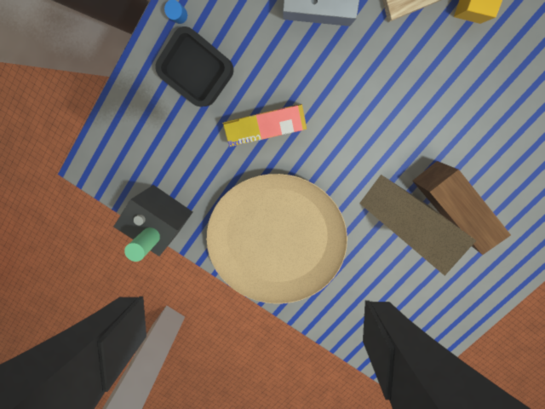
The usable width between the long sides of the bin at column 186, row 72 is 5.9 centimeters.
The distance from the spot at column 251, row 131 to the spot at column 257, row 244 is 18.0 centimeters.
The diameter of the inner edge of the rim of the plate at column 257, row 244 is 20.9 centimeters.
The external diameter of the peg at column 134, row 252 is 2.4 centimeters.
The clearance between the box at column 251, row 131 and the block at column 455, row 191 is 17.7 centimeters.
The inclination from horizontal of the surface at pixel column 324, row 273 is 37 degrees.
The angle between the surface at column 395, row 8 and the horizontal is 0 degrees.
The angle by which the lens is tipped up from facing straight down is 18 degrees.
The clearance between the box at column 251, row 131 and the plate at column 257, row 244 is 4.9 centimeters.
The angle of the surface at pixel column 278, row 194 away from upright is 90 degrees.
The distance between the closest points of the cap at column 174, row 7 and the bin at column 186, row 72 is 1.1 centimeters.
